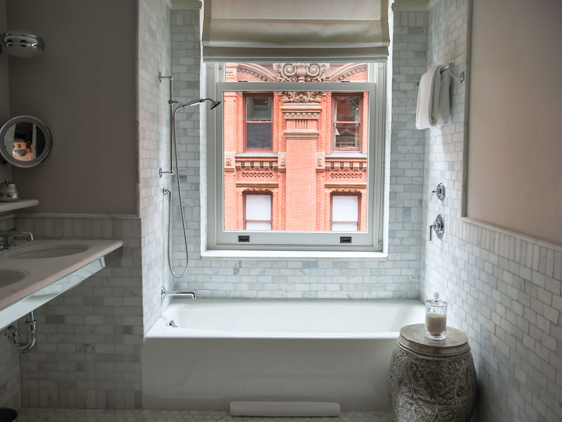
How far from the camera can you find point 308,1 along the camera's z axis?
3.61m

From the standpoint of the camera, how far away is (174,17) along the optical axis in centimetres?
361

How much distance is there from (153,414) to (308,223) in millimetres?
1763

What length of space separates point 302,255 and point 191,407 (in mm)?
1313

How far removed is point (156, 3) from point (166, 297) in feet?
6.41

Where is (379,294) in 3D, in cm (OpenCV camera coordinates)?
(73, 62, 371)

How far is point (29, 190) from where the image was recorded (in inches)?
114

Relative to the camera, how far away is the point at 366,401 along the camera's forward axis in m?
2.99

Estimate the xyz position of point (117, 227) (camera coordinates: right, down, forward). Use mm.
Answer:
(-943, 94, 2904)

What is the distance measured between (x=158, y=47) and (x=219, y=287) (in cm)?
173

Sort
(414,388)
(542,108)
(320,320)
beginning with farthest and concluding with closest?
(320,320) → (414,388) → (542,108)

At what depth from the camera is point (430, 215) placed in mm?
3438

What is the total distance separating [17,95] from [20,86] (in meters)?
0.05

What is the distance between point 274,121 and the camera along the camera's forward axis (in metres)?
3.84

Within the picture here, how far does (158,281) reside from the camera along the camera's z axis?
3.31 m

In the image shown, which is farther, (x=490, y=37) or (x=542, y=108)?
(x=490, y=37)

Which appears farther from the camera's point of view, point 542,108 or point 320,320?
point 320,320

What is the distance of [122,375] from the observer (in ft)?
9.86

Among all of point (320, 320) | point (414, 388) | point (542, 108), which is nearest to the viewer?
point (542, 108)

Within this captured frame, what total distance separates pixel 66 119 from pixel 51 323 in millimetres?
1201

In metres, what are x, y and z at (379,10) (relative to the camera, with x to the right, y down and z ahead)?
(0.71, -1.44, 3.60)

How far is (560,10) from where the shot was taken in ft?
6.22

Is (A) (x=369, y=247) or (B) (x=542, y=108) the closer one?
(B) (x=542, y=108)
